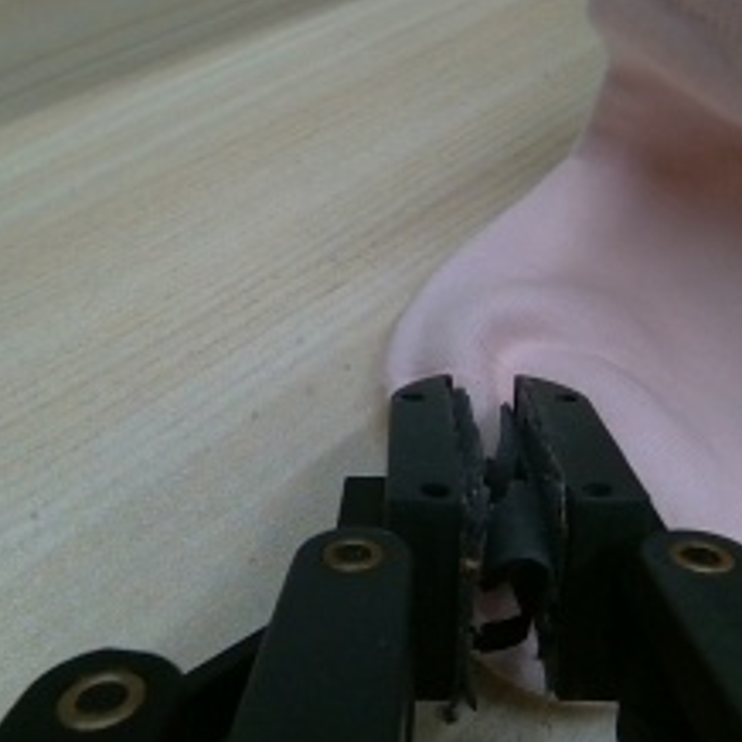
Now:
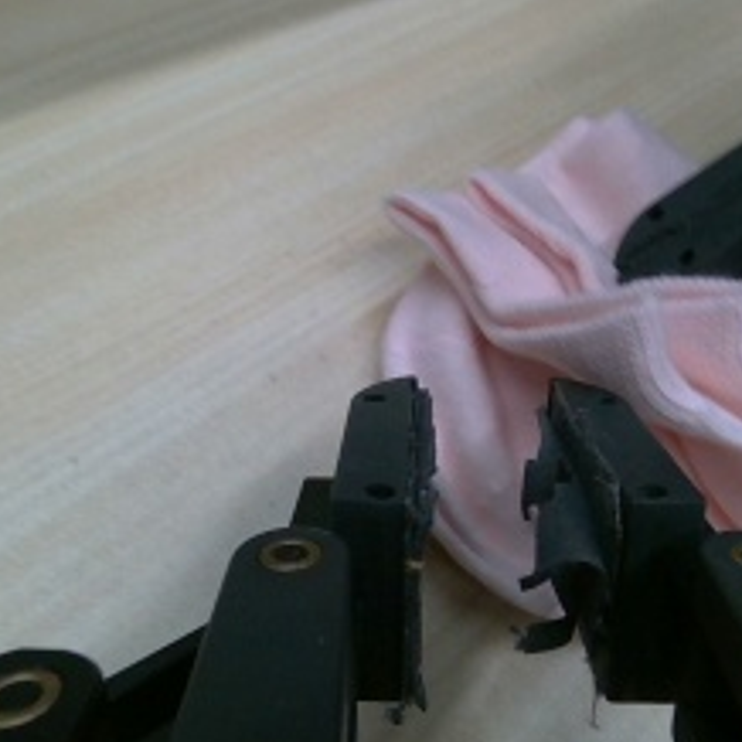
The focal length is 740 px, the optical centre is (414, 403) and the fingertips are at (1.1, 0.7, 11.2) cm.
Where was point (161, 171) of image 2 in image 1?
[137, 188]
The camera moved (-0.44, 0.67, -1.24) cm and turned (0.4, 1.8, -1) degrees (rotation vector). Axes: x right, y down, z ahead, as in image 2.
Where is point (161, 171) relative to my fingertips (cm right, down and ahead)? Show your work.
Same point in image 1: (137, 188)
Lens distortion: small
Without the rotation = (137, 188) rotated by (-0.4, -1.8, 1) degrees = (115, 186)
Shift in x = 115 - 161 = -46 px
Pixels from centre = 115 - 414 = -299 px
Depth = (focal length × move right - pixels from centre × move ahead) / shift = (740 × (-0.44) - (-299) × (-1.24)) / (-46) = (-325.6 - 370.76) / (-46) = -696.36 / (-46) = 15.1 cm
Right of the camera = (x - centre x) × depth / focal length = (161 - 414) × 15.1 / 740 = -5.2 cm
Down from the camera = (y - centre y) × depth / focal length = (171 - 403) × 15.1 / 740 = -4.7 cm
From the fingertips = (right, down, depth) - fingertips = (-5.2, -4.7, 15.1) - (1.1, 0.7, 11.2) = (-6.3, -5.4, 3.9) cm
Between the fingers? no
